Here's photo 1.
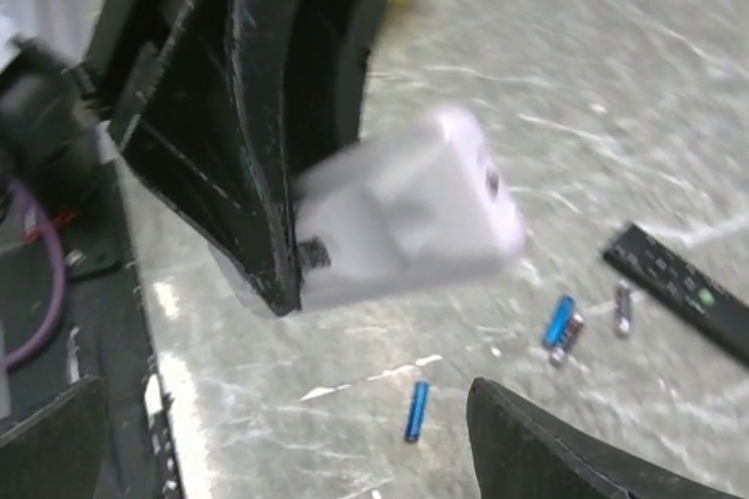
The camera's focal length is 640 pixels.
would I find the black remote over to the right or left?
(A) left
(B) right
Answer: B
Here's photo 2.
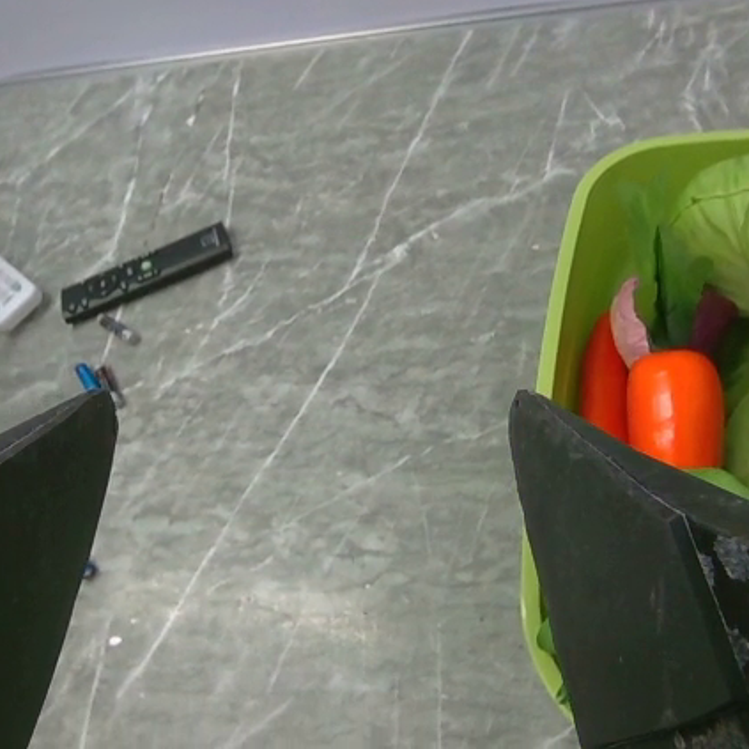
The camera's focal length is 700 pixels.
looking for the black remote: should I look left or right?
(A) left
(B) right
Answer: A
